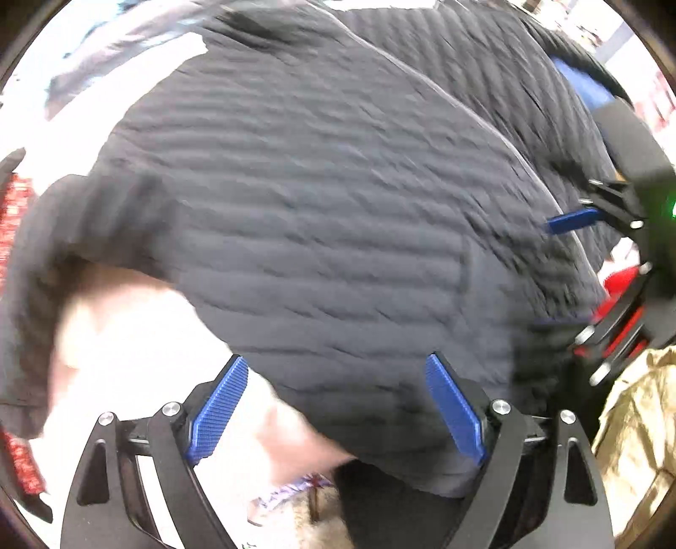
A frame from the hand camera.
camera depth of the dark quilted jacket at (321, 220): 16.1 cm
line length the spot at (448, 122) to the dark quilted jacket at (321, 220): 16.0 cm
farther from viewpoint the spot at (238, 442) vs the spot at (309, 121): the spot at (309, 121)
Euclidean distance the spot at (309, 121) to the spot at (232, 194): 8.7 cm
depth of the spot at (233, 215): 15.4 cm
